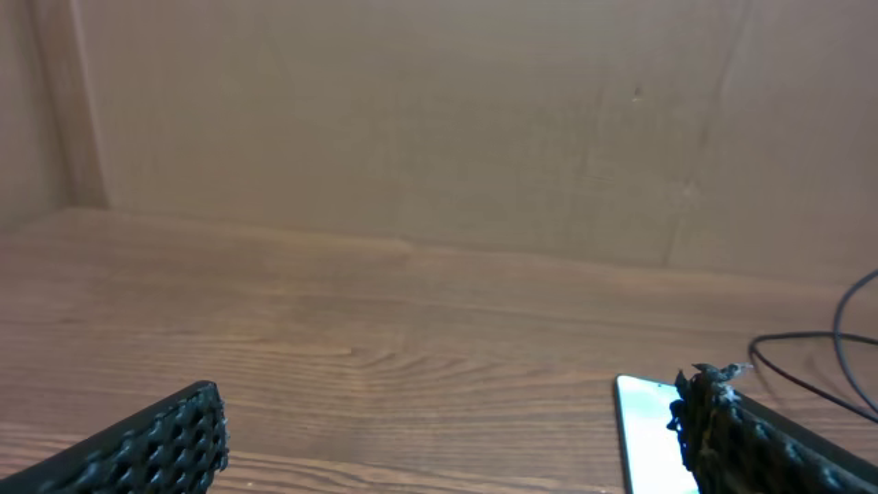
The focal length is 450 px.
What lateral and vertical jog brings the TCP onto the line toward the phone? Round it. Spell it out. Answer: right by six inches and down by eight inches
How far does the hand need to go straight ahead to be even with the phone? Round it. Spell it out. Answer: five inches
